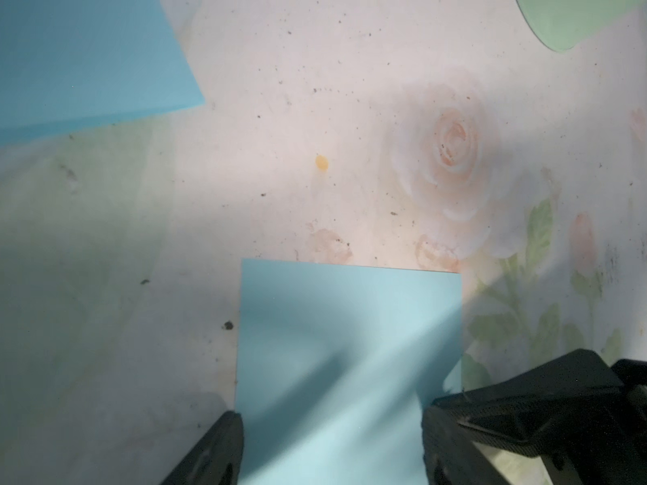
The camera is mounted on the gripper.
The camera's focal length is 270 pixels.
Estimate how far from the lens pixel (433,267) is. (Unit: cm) 14.1 centimeters, roughly.
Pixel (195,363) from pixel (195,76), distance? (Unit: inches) Somewhere around 3.7 inches.
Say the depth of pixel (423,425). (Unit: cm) Depth: 8.8 centimeters.
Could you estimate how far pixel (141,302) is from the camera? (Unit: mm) Somewhere near 88 millimeters.
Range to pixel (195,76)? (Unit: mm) Depth: 101 millimeters.
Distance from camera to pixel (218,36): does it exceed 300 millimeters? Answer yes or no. no
